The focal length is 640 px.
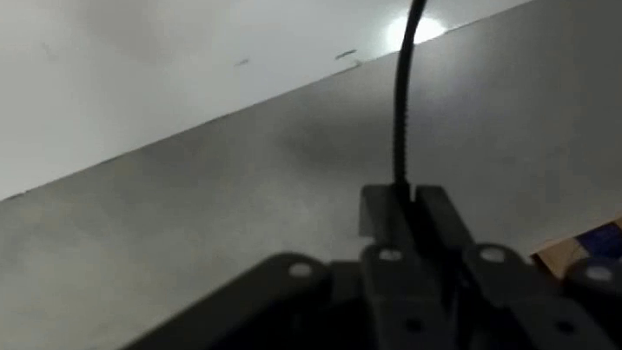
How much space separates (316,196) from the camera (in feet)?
0.821

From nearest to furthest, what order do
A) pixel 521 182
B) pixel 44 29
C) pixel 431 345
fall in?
pixel 431 345, pixel 44 29, pixel 521 182

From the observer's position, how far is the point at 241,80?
0.203 meters

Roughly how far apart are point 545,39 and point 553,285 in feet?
0.469

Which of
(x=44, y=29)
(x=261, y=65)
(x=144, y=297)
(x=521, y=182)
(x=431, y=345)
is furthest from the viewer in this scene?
(x=521, y=182)

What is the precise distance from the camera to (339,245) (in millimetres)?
272

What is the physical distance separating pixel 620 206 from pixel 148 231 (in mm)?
237

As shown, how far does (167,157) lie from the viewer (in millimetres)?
214

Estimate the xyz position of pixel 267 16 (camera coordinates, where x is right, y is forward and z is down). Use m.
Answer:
(-0.013, 0.193, -0.049)

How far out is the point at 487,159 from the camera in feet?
0.888

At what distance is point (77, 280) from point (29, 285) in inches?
0.65

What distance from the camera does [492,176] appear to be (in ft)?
0.916

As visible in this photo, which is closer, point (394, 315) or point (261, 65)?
point (394, 315)

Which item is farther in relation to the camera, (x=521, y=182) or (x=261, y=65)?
(x=521, y=182)

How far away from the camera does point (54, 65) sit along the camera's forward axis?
0.179 meters

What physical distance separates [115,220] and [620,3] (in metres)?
0.204

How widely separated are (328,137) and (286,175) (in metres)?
0.021

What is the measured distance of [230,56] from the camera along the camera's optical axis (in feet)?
0.646

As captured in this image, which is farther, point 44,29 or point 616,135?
point 616,135

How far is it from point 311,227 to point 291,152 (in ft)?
0.134

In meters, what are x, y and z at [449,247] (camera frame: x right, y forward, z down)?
(0.030, 0.138, 0.015)

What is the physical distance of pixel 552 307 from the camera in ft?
0.344

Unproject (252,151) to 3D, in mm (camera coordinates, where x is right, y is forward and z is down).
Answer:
(-21, 225, -8)
